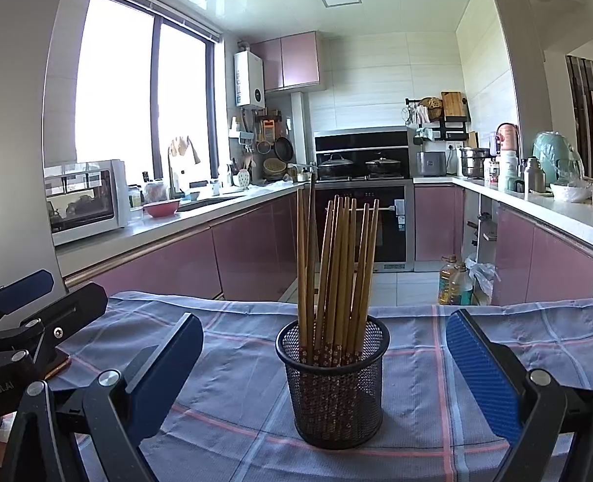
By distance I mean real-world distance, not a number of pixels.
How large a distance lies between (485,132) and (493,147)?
519 millimetres

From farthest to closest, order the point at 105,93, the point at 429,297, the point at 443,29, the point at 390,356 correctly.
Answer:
the point at 443,29
the point at 429,297
the point at 105,93
the point at 390,356

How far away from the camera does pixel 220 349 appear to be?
37.4 cm

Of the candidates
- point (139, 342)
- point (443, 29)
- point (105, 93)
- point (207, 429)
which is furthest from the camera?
point (443, 29)

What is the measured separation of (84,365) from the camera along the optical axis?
1.065 feet

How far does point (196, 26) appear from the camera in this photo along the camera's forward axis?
1844mm

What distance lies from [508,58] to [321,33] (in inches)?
72.56

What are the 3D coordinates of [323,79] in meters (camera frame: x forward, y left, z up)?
(2.526, -0.231, 1.507)

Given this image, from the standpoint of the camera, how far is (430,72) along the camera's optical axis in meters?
2.378

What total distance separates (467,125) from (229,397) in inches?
116.06

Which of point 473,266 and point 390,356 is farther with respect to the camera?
point 473,266

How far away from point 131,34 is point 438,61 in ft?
8.705

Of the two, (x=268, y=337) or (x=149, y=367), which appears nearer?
(x=149, y=367)

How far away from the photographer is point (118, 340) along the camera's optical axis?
39.3 cm

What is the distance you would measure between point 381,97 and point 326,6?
1.055 meters

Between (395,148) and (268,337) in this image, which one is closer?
(268,337)

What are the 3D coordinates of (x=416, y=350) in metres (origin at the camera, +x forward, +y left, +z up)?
(0.321, -0.139, -0.130)

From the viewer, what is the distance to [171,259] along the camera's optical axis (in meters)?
1.002

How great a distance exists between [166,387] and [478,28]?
2.590 m

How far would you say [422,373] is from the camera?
28.1 centimetres

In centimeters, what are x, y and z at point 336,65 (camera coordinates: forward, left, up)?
(264.5, -37.1, 176.4)

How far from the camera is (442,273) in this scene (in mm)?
1749

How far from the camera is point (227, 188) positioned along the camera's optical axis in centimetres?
235.7
